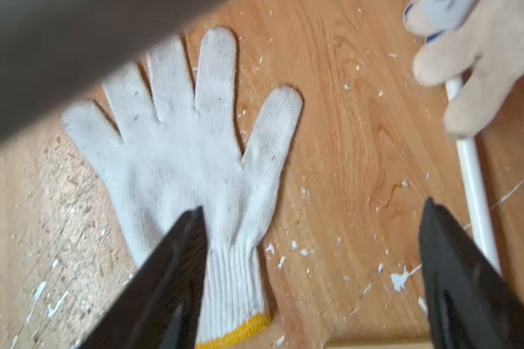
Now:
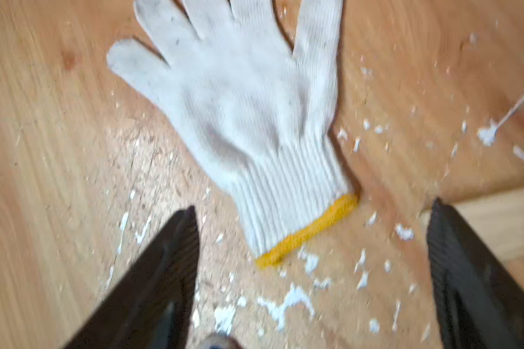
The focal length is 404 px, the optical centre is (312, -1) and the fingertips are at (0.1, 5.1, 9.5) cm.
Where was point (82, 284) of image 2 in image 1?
out of view
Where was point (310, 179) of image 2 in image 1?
[231, 291]
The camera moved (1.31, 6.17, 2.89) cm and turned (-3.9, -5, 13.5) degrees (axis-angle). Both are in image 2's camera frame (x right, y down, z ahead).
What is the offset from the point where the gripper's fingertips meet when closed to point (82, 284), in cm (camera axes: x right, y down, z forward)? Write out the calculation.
Match in image 1: out of view, so can't triangulate
Depth ≈ 26.8 cm
Right of the camera ≈ -15.3 cm
Down from the camera ≈ 17.7 cm
From the fingertips = (right, down, depth) − fingertips = (-15.3, 17.7, 26.8) − (0.1, 5.1, 9.5) = (-15.4, 12.6, 17.3) cm
Would the fingertips close on that exact spot? no
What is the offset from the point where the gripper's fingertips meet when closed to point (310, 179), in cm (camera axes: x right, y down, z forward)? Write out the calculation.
Match in image 1: (231, 291)
Lens distortion: small, but non-square pixels can throw off triangulation
Depth ≈ 25.6 cm
Right of the camera ≈ -0.2 cm
Down from the camera ≈ 10.7 cm
From the fingertips = (right, down, depth) − fingertips = (-0.2, 10.7, 25.6) − (0.1, 5.1, 9.5) = (-0.3, 5.6, 16.1) cm
Would the fingertips close on that exact spot? no
